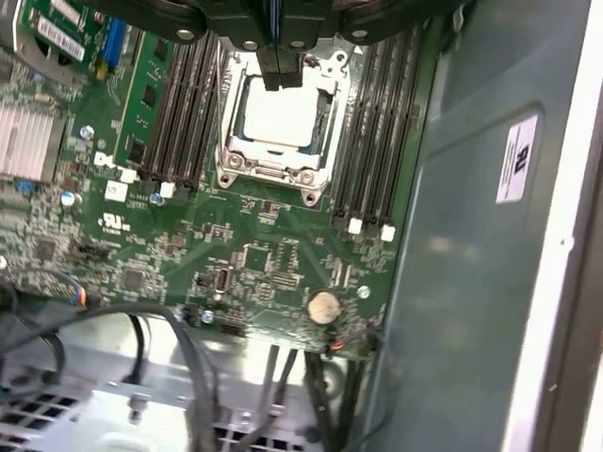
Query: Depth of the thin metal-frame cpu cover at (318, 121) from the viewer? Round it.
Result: Looks like 0.24 m.
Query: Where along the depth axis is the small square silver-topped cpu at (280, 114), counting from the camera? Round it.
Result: It's about 0.23 m away.
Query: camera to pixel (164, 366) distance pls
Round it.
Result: Somewhere near 0.25 m.
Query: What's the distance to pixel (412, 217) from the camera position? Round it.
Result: Looks like 0.23 m.
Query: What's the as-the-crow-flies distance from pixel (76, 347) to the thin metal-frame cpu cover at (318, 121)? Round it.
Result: Best guess: 0.22 m.
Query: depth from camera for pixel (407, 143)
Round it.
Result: That's 0.24 m.
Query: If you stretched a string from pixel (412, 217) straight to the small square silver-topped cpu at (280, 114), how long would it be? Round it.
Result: Estimated: 0.10 m.
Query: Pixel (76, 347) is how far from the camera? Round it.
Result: 0.25 m, roughly.
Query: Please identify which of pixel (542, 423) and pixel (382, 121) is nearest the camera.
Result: Pixel (542, 423), by the look of it.
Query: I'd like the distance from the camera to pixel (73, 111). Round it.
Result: Looks like 0.24 m.
